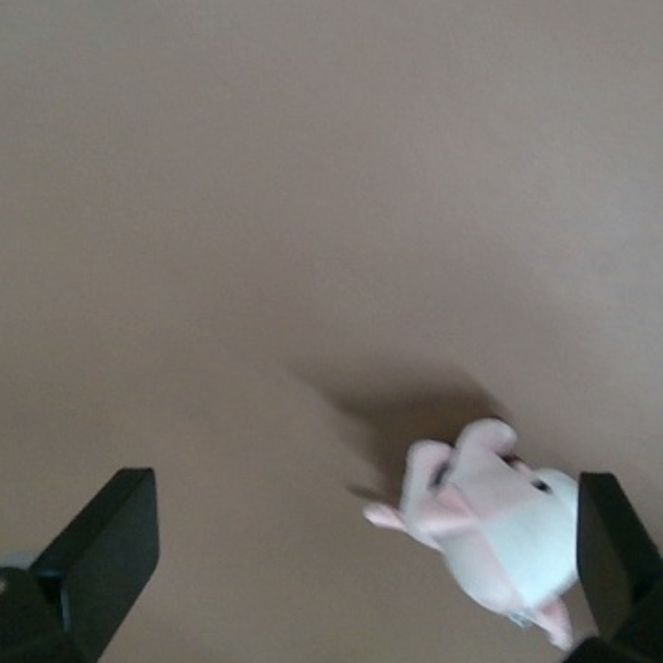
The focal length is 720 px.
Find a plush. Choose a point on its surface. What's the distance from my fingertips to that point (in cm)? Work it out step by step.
Where the fingertips would meet: pixel (367, 517), depth ~ 16.4 cm
Plush: pixel (500, 516), depth ~ 51.0 cm
Forward = object depth - fingertip depth = 51.0 - 16.4 = 34.6 cm
Right of the fingertips ~ 7.3 cm
Down from the fingertips ~ 13.1 cm
Straight-line distance = sqrt(forward**2 + right**2 + down**2) = sqrt(34.6**2 + 7.3**2 + 13.1**2) = 37.7 cm
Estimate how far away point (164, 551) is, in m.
0.63
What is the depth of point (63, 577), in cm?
11.4
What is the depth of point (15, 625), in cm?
9.8
